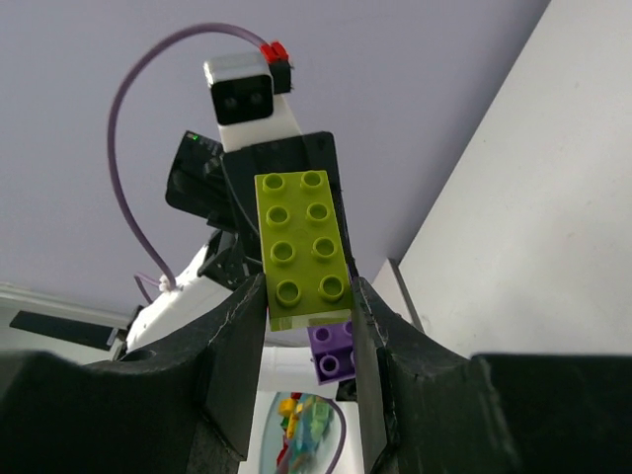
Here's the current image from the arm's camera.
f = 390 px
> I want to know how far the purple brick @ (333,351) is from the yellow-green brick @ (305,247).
7.2 centimeters
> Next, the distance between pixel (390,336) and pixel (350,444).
81.9 centimeters
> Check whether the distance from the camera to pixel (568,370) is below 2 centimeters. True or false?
false
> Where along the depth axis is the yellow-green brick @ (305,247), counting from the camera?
15.0 centimeters
